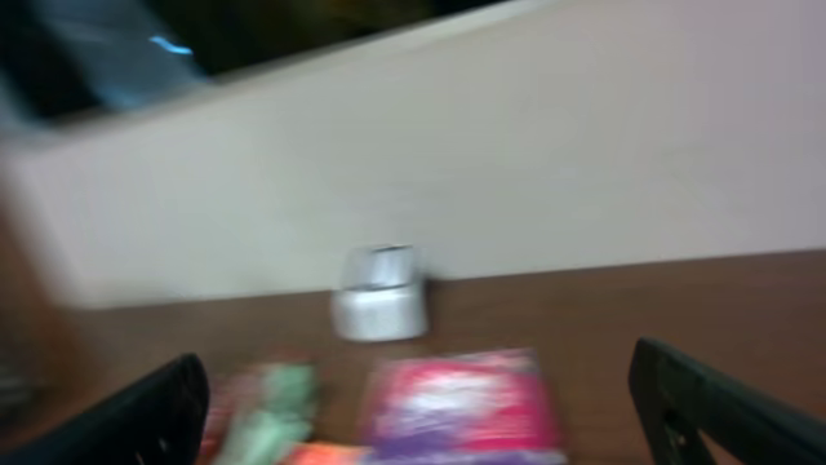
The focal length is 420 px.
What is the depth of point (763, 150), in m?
0.495
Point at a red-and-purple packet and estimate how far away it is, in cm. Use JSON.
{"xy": [460, 407], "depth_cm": 30.6}
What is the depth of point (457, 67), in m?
0.555
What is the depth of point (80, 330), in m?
0.808
